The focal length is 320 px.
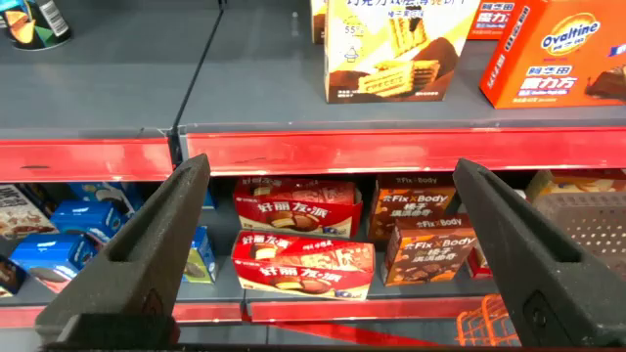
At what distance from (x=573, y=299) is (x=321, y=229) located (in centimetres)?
52.1

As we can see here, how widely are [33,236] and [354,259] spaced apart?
53.6 cm

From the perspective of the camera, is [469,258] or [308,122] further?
[469,258]

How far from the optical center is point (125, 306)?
0.207ft

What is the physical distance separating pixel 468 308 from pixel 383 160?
19.07 inches

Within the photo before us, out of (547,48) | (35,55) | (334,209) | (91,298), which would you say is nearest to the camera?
(91,298)

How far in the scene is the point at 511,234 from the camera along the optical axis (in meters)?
0.088

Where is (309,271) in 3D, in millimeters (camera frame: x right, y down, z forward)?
(-3, 151, 499)

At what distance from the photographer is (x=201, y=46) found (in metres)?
0.348

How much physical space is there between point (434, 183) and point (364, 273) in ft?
0.606

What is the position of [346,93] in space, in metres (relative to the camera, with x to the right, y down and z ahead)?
(0.030, -0.070, 0.276)

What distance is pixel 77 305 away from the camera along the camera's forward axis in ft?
0.203

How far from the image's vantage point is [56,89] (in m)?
0.298

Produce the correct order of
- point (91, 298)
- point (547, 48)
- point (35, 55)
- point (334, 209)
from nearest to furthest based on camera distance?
point (91, 298)
point (547, 48)
point (35, 55)
point (334, 209)

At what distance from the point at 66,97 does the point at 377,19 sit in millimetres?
280

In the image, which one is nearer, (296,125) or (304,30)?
(296,125)

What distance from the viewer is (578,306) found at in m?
0.066

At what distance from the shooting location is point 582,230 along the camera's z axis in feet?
1.052

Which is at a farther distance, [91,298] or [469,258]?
[469,258]

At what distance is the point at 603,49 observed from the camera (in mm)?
255

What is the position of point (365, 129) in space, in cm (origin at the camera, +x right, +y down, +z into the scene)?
(4.5, -3.8, 27.0)

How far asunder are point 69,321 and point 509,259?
10.5 cm

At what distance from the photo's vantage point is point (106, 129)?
0.258 meters
